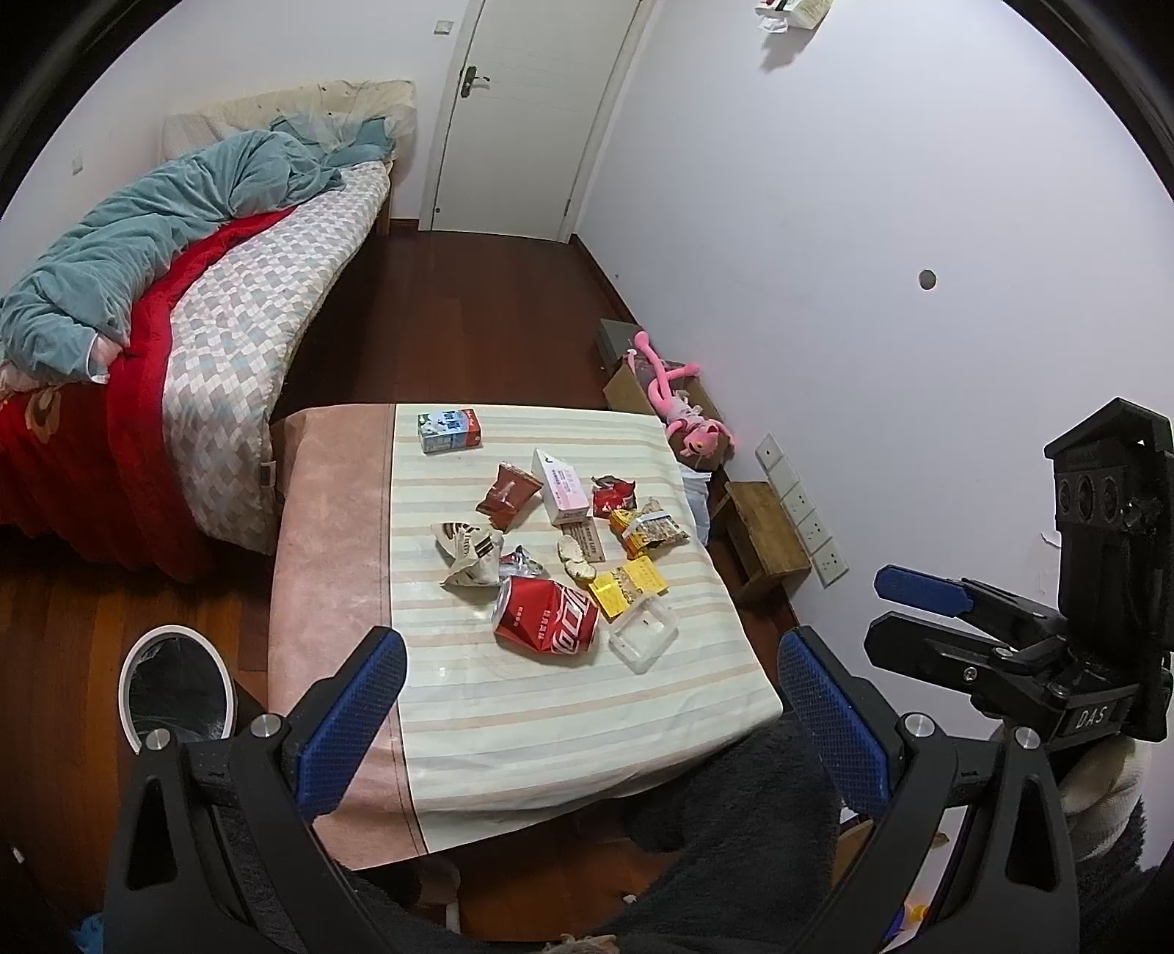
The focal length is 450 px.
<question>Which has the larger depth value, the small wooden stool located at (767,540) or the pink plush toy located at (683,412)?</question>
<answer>My answer is the pink plush toy.</answer>
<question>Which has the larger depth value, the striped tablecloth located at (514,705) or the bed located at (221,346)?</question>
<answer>My answer is the bed.</answer>
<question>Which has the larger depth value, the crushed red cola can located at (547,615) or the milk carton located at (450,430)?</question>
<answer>My answer is the milk carton.</answer>
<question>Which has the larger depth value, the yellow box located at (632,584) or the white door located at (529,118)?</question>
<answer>My answer is the white door.</answer>
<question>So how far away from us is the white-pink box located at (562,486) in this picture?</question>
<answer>Close to 61.9 centimetres.</answer>
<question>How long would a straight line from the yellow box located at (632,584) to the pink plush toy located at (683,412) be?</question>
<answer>Approximately 82.6 centimetres.</answer>
